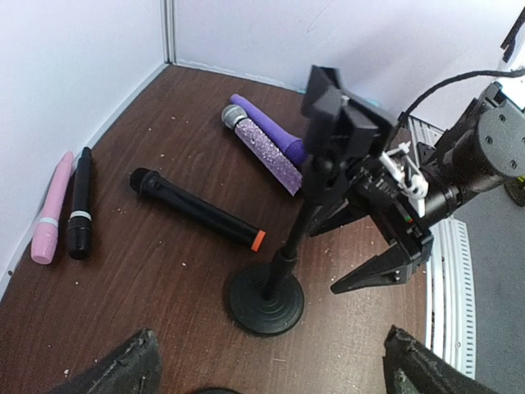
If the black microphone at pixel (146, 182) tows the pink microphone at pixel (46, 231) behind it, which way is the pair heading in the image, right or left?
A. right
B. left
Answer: A
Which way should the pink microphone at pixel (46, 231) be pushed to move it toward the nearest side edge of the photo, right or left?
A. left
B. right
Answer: A
